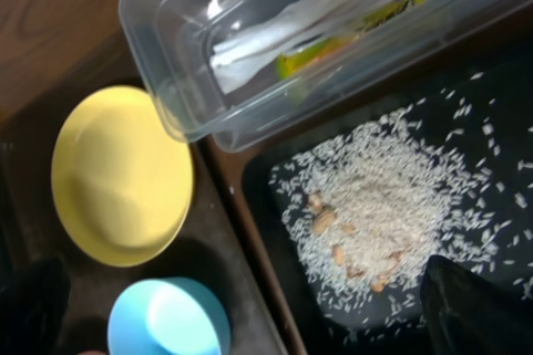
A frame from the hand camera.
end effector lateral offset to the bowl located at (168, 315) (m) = 0.07 to the left
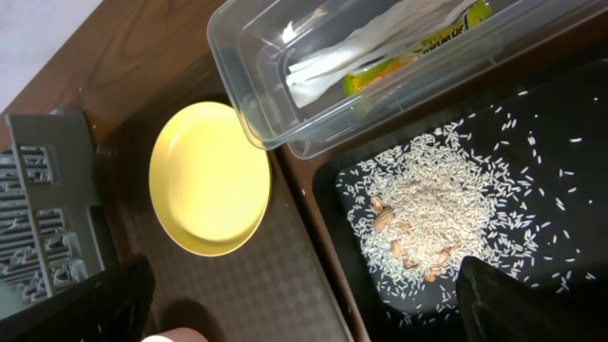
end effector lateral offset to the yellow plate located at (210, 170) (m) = 0.12 to the left
